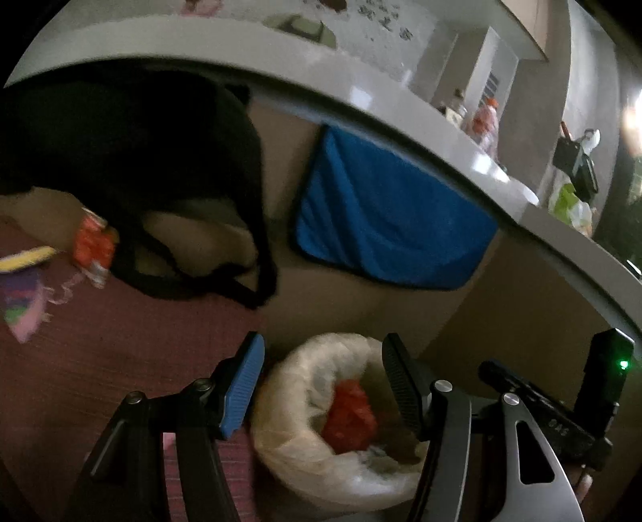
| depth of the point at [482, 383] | 14 inches |
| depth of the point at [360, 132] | 10 inches |
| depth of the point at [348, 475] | 6 inches |
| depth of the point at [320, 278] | 14 inches |
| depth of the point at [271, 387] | 10 inches |
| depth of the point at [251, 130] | 7 inches |
